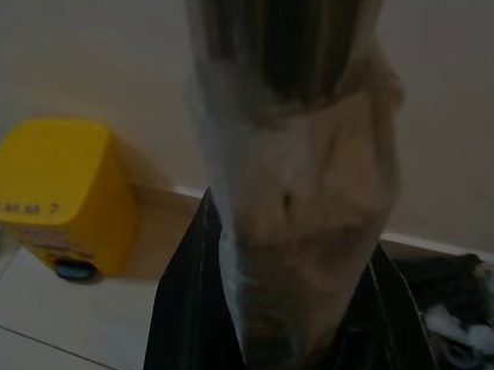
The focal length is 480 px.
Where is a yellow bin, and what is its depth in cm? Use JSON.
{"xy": [83, 212], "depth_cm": 86.7}
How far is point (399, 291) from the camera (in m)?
0.071
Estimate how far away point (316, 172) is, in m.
0.064
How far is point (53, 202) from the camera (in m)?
0.868
